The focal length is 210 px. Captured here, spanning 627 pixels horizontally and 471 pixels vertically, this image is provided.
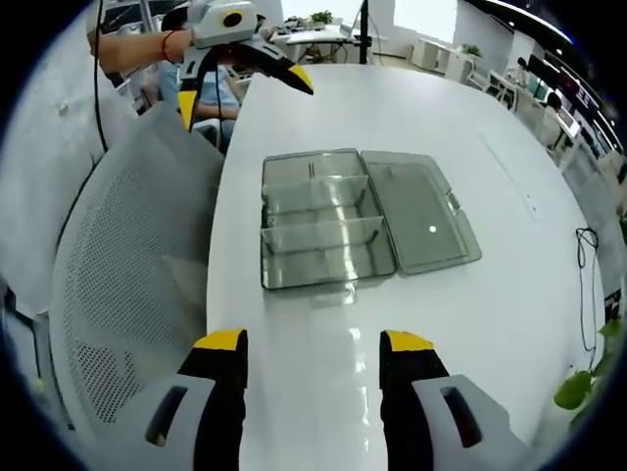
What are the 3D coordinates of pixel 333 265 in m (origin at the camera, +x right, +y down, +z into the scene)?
(0.020, 0.026, 0.214)

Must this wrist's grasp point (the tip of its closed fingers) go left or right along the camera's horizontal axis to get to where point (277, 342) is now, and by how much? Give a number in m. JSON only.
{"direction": "left", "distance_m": 0.039}

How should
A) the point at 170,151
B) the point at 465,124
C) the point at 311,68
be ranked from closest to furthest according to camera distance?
1. the point at 170,151
2. the point at 465,124
3. the point at 311,68

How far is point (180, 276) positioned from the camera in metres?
0.205

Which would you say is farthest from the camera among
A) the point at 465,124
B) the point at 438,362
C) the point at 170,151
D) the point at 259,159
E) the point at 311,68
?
the point at 311,68

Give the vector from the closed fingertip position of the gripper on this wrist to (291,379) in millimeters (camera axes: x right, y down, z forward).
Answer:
(-26, 69, 38)

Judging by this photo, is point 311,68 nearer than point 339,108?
No

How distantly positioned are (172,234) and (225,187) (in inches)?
4.00

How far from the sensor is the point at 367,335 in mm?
181

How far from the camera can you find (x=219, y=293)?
0.669 feet

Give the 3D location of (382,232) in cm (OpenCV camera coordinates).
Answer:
(6.5, -0.8, 19.1)

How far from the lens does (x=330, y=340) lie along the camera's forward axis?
7.11 inches

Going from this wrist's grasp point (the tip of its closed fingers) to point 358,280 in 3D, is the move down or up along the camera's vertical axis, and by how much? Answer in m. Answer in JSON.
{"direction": "up", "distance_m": 0.029}

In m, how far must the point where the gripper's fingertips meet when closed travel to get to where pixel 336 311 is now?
0.071

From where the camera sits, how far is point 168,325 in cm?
16.3

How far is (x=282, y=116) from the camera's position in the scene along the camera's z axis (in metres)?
0.363

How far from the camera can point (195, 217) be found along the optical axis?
0.830 feet

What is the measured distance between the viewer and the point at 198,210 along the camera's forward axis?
260 mm

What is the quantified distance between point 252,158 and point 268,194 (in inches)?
5.31

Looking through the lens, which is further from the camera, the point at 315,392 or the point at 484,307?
the point at 484,307

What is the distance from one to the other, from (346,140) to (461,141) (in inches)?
10.53

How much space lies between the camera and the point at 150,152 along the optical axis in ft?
0.627

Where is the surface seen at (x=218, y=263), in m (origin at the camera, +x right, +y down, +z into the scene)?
(-0.110, 0.027, 0.221)

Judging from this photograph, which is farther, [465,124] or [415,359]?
[465,124]

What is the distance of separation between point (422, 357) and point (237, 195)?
0.892 ft

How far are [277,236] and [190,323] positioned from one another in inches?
5.50

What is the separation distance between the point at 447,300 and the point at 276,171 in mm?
252
